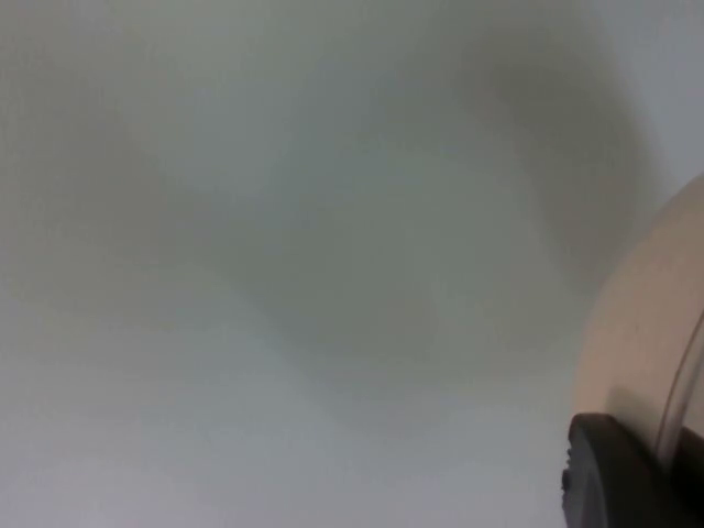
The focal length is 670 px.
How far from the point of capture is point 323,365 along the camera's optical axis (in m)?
0.24

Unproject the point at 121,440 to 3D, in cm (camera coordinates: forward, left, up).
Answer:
(23.8, 8.2, -5.8)

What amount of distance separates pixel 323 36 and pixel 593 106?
0.326ft

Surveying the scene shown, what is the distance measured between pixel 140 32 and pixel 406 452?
174 mm

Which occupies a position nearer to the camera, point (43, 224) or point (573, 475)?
point (573, 475)

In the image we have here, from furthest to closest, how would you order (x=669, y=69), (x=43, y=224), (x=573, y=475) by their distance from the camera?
(x=669, y=69), (x=43, y=224), (x=573, y=475)

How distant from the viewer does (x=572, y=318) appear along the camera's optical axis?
0.26 meters

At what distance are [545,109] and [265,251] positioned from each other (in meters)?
0.11

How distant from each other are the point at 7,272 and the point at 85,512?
88 mm

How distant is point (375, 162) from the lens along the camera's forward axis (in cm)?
23.5

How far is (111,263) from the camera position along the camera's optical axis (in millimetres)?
230

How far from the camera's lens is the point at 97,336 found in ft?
0.76

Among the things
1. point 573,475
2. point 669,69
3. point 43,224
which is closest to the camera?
point 573,475

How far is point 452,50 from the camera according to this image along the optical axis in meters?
0.23

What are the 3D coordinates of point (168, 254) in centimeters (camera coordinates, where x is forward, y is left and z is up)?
(23.2, 6.4, 0.7)

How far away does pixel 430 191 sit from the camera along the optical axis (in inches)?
9.42

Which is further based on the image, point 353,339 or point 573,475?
point 353,339

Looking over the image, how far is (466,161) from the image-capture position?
24.0 cm

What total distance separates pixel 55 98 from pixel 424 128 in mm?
122

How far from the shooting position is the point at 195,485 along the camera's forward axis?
0.24 m

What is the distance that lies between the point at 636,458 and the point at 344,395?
5.34 inches

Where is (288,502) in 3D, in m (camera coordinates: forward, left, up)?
(0.250, 0.025, -0.083)

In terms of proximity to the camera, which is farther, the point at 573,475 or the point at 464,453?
the point at 464,453
